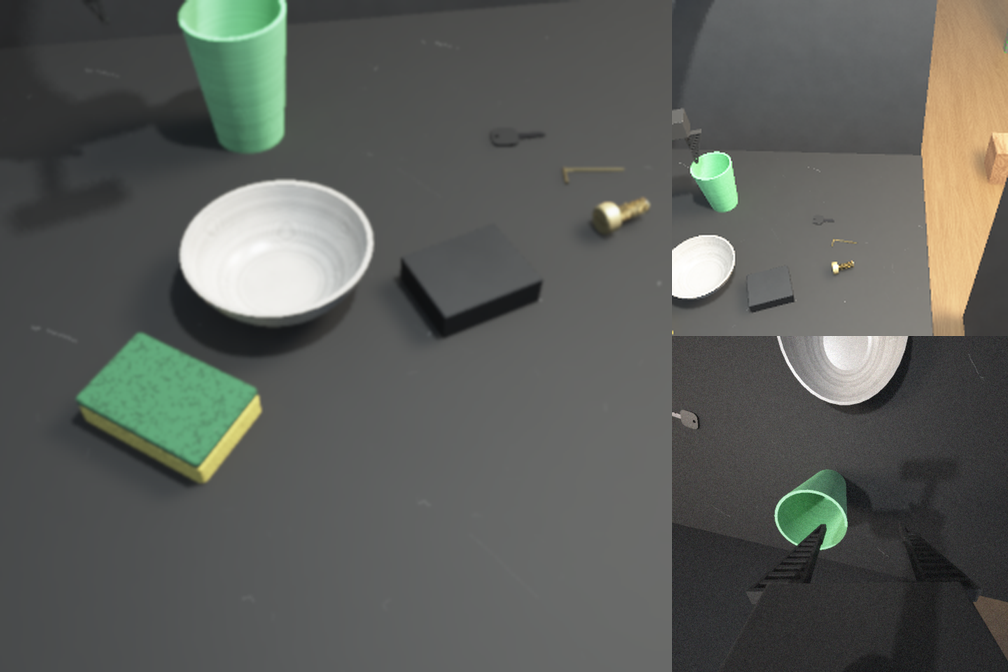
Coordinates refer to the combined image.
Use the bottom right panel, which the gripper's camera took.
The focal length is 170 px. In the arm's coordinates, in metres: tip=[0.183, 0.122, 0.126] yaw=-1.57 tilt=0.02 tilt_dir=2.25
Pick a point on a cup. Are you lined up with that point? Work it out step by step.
Cup: pixel (815, 509)
Spot straight below the gripper: (863, 479)
Offset right in the image ≈ -0.078 m
Offset up in the image ≈ -0.036 m
Image right, in the arm's axes = (cos(yaw), sin(yaw)) = (cos(-1.57), sin(-1.57)) = (0.001, -1.000)
Image up, in the arm's axes = (-sin(yaw), cos(yaw)) = (1.000, 0.001)
Move = offset right * image right + offset up * image up = -0.078 * (0.001, -1.000) + (-0.036) * (1.000, 0.001) = (-0.036, 0.078) m
New position = tip + move = (0.183, 0.122) + (-0.036, 0.078) = (0.147, 0.200) m
Distance to move = sqrt((-0.036)^2 + 0.078^2) = 0.086 m
Lined up (within 0.02 m)? 0.086 >= 0.02, so no
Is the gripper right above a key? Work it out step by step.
Key: pixel (686, 417)
Spot straight below the gripper: (863, 479)
Offset right in the image ≈ -0.260 m
Offset up in the image ≈ 0.097 m
Image right, in the arm's axes = (cos(yaw), sin(yaw)) = (cos(-1.57), sin(-1.57)) = (0.001, -1.000)
Image up, in the arm's axes = (-sin(yaw), cos(yaw)) = (1.000, 0.001)
Move = offset right * image right + offset up * image up = -0.260 * (0.001, -1.000) + 0.097 * (1.000, 0.001) = (0.097, 0.260) m
New position = tip + move = (0.183, 0.122) + (0.097, 0.260) = (0.280, 0.382) m
Distance to move = sqrt(0.097^2 + 0.260^2) = 0.278 m
Lined up (within 0.02 m)? 0.278 >= 0.02, so no
